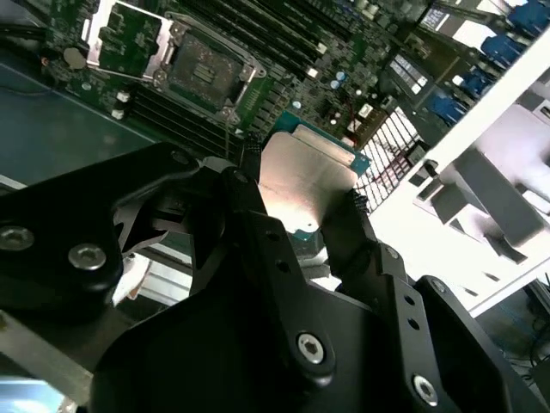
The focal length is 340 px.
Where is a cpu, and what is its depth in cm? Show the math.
Position in the image: (311, 168)
Edges: (262, 150), (337, 201)
Apparent size = √((337 - 262)² + (201 - 150)²) = 91 px
Actual size ≈ 4.1 cm
Distance = focal length × actual size / apparent size = 340 × 4.1 / 91 = 15.3 cm
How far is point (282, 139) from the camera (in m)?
0.140
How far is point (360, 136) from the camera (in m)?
0.338
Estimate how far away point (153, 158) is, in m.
0.099
